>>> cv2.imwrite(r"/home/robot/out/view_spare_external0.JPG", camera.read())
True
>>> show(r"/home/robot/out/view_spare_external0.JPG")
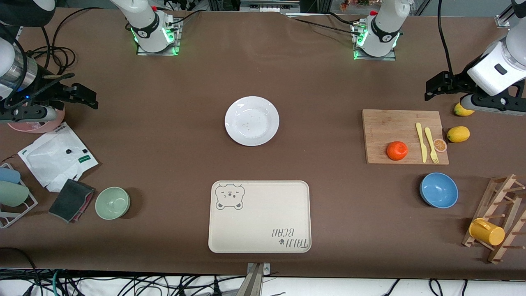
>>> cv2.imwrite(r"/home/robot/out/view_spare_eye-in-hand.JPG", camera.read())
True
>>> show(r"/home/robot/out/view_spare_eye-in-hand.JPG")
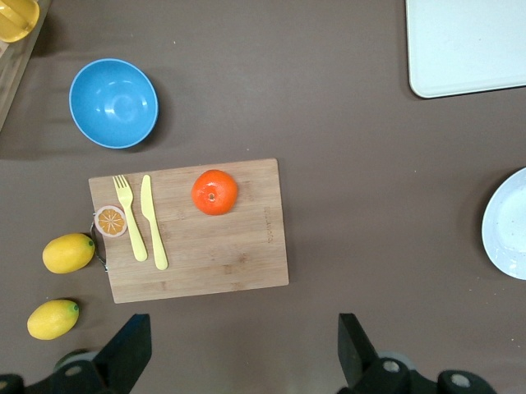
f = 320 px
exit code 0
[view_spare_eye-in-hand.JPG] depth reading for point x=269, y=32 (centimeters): 53
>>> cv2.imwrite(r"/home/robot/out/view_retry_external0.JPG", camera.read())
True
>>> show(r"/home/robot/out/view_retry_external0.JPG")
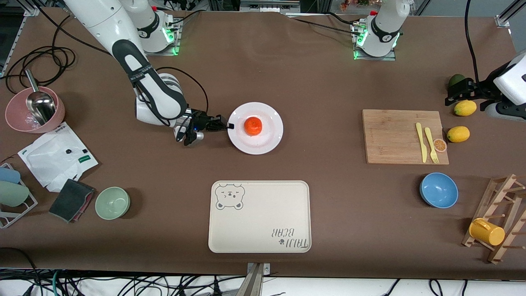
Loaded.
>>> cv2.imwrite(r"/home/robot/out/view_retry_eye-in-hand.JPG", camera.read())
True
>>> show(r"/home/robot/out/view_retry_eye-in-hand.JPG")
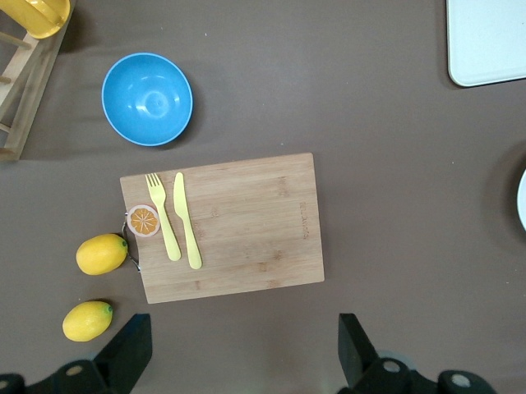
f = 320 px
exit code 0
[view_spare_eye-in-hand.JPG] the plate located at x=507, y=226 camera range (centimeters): 60
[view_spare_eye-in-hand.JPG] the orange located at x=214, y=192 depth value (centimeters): 51
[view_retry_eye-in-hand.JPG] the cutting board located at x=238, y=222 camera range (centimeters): 56
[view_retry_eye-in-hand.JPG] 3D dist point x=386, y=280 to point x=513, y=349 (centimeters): 31
